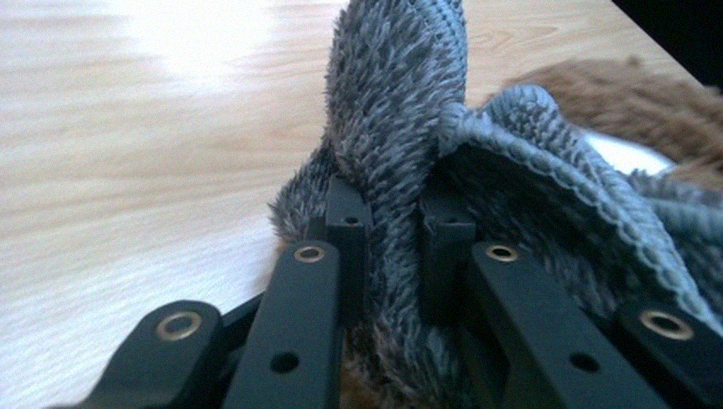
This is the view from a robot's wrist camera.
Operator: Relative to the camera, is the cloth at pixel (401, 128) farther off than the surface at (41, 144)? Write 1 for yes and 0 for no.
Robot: 0
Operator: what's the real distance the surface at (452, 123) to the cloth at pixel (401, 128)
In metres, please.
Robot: ~0.013 meters
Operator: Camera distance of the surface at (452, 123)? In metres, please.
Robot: ~0.093 meters
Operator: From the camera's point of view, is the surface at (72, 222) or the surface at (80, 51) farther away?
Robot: the surface at (80, 51)
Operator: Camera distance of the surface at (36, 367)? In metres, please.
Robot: ~0.123 meters
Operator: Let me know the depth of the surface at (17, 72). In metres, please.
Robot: ~0.173 meters
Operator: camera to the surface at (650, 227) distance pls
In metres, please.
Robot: ~0.078 meters
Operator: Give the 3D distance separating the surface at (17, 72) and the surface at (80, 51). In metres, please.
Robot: ~0.029 meters
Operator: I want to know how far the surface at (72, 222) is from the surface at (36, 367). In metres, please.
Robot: ~0.054 meters
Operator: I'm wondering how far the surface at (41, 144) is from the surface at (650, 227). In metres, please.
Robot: ~0.219 meters
